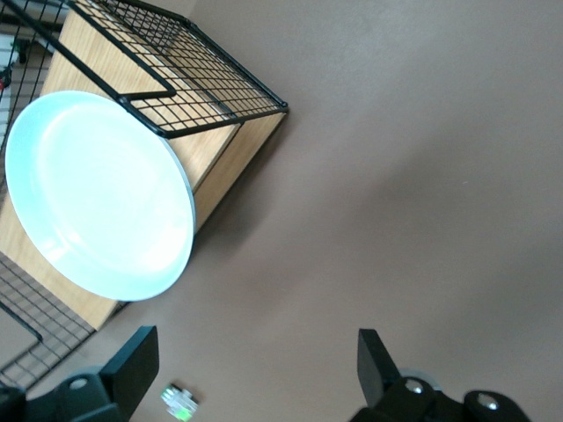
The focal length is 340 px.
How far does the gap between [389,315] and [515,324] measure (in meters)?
0.149

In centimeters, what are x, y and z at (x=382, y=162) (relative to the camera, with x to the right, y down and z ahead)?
(11.2, -5.7, 38.8)

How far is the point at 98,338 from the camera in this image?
0.632 meters

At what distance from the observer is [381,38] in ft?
1.136

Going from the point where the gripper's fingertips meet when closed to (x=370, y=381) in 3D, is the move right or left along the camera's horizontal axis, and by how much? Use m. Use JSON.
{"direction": "right", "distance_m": 0.043}

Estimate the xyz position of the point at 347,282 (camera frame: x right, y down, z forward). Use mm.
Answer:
(84, 94, 453)

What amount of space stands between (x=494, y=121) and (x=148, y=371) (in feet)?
1.232

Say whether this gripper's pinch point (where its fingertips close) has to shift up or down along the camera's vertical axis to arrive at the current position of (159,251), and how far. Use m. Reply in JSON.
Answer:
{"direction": "up", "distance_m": 0.024}

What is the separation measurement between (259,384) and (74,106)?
1.596ft

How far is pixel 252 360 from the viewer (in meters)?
0.547

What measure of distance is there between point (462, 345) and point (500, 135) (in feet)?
0.881

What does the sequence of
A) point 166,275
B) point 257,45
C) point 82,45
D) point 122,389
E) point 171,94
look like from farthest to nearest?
point 257,45 → point 166,275 → point 82,45 → point 171,94 → point 122,389

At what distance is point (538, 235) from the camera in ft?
1.214

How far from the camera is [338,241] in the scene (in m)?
0.436

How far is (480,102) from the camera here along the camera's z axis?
1.123 feet

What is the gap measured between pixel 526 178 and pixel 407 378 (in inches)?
13.36

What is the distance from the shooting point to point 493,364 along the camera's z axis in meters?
0.437

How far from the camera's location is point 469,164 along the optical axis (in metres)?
0.365

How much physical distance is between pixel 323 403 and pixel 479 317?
278 millimetres

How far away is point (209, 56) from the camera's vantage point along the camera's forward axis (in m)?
0.355

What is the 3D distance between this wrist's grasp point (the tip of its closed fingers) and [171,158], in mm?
151

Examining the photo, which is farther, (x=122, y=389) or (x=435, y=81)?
(x=435, y=81)

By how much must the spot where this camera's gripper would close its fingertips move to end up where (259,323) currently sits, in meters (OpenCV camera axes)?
(-0.025, 0.108, 0.352)

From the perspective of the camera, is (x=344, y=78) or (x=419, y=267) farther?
(x=419, y=267)

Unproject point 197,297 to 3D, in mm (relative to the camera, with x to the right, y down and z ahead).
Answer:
(-135, 133, 531)

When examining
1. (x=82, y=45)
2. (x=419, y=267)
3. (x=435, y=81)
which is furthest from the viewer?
(x=419, y=267)

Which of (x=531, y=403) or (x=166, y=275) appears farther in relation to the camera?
(x=531, y=403)
